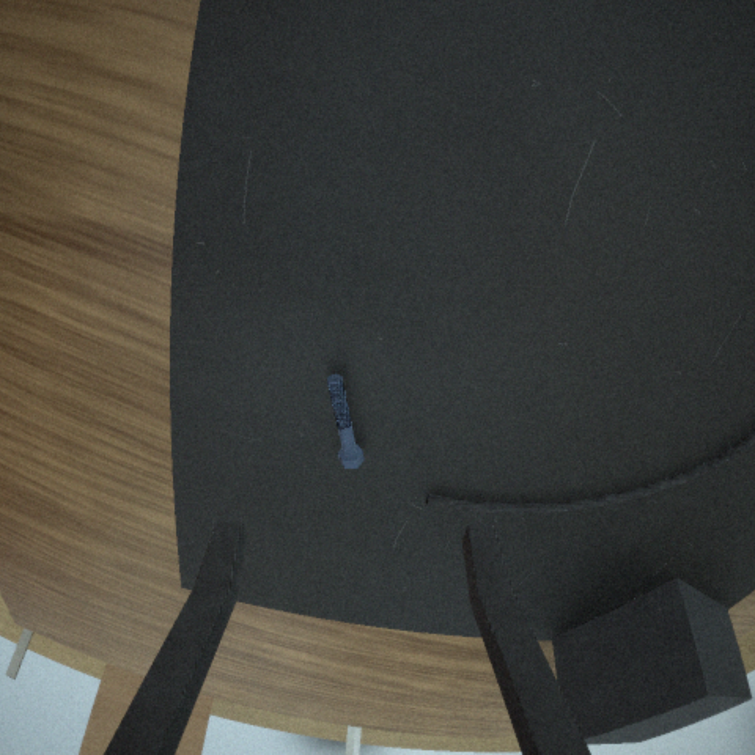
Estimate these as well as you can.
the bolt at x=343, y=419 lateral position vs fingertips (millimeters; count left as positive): 4
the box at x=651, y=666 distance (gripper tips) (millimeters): 284
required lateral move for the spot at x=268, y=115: left
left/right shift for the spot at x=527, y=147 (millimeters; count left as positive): -49
